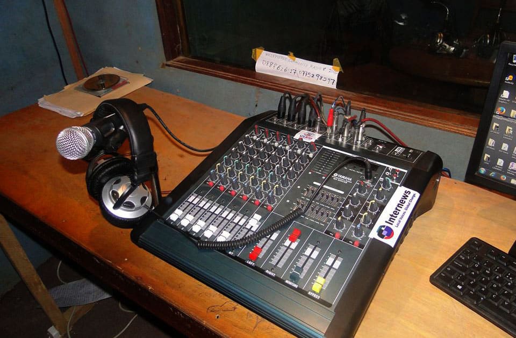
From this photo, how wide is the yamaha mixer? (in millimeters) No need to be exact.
roughly 440 millimeters

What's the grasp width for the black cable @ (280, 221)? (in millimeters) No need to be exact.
roughly 10 millimeters

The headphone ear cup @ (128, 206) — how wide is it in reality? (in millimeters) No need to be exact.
roughly 78 millimeters

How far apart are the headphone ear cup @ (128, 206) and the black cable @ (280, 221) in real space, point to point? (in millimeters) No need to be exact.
roughly 244 millimeters

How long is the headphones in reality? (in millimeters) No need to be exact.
roughly 193 millimeters

